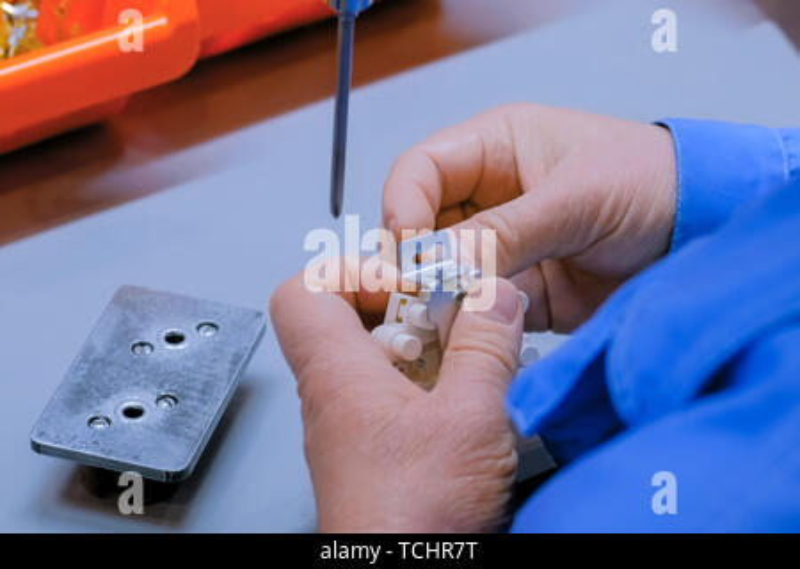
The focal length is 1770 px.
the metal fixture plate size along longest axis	0.10 metres.
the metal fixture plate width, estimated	0.07 metres.
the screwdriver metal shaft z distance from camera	0.72 metres.
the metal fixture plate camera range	0.73 metres.
